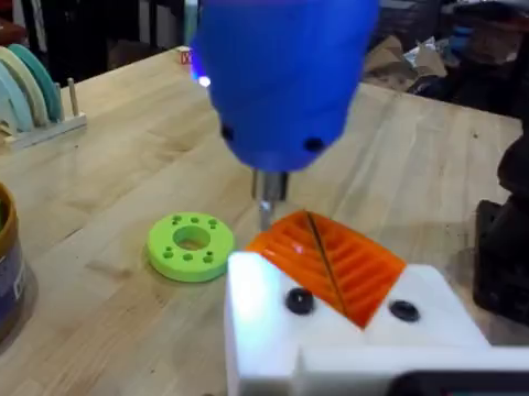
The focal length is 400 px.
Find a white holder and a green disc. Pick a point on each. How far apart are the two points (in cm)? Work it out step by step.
White holder: at (22, 139), depth ≈ 55.8 cm
Green disc: at (191, 238), depth ≈ 42.1 cm
Gap in the image plane ≈ 27.2 cm
Depth gap = 55.8 - 42.1 = 13.7 cm
Distance = sqrt(gap in the image plane^2 + depth gap^2) = sqrt(27.2^2 + 13.7^2) = 30.5 cm
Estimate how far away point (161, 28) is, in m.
2.495
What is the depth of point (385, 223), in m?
0.480
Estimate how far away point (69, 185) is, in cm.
49.6
